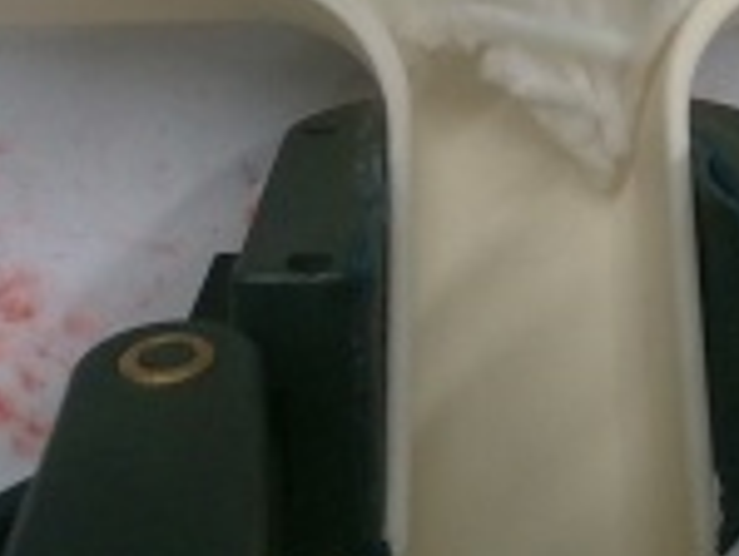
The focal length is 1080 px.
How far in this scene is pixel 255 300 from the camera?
0.221 ft

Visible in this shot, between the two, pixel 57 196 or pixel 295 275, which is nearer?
pixel 295 275

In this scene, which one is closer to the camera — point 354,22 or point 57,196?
point 354,22

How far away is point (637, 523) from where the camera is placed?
0.087 m

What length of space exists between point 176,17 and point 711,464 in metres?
0.058

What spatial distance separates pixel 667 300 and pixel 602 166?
15 mm

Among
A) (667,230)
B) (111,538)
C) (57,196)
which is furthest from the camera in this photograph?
(57,196)

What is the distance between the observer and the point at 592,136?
0.305 ft

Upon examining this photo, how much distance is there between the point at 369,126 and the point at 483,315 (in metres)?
0.019

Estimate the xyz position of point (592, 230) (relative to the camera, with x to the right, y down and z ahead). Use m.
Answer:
(0.020, -0.004, 0.093)

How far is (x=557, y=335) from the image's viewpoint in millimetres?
92

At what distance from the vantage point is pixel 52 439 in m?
0.059

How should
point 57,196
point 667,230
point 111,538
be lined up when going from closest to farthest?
1. point 111,538
2. point 667,230
3. point 57,196

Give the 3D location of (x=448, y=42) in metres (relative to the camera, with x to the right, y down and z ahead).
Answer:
(0.007, -0.021, 0.096)

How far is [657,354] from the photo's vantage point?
0.284 feet

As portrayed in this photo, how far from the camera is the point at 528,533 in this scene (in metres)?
0.090

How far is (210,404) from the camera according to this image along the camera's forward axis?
0.061 metres

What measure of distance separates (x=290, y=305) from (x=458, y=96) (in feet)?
0.122

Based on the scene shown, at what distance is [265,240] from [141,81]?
50 millimetres

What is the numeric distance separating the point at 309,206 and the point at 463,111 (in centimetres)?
2.6

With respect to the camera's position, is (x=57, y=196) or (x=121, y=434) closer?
(x=121, y=434)

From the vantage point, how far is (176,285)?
0.371ft

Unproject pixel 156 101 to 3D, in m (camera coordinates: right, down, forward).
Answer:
(-0.022, -0.019, 0.115)
